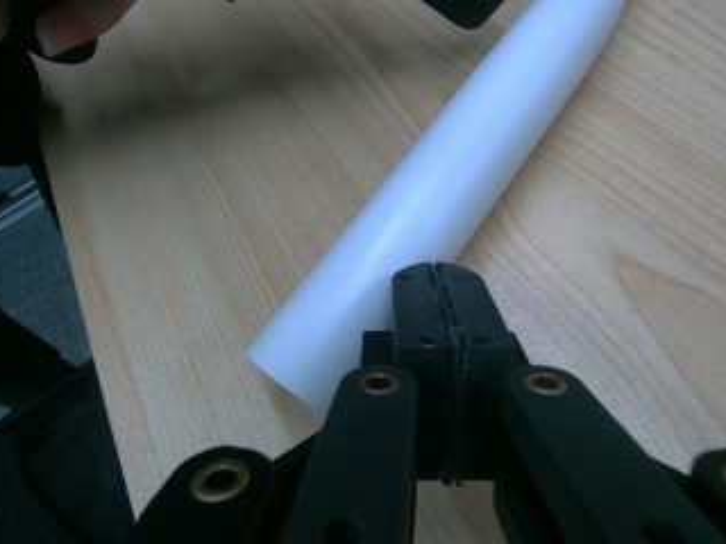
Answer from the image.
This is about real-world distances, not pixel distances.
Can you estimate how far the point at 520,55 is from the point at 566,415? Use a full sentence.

The point at 566,415 and the point at 520,55 sit about 99 millimetres from each other.

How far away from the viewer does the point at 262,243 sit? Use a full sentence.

Measured from the camera, the point at 262,243 is 146 millimetres away.

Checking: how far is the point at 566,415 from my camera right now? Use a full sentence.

The distance from the camera to the point at 566,415 is 63 millimetres.

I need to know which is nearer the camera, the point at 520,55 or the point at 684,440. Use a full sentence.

In the depth comparison of the point at 520,55 and the point at 684,440, the closer one is the point at 684,440.

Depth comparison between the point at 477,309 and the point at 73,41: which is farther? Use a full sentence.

Comparing the point at 477,309 with the point at 73,41, the object at greater depth is the point at 73,41.

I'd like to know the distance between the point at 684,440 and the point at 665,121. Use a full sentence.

Between the point at 684,440 and the point at 665,121, the distance is 84 millimetres.

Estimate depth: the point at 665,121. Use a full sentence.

In camera coordinates, the point at 665,121 has a depth of 129 millimetres.

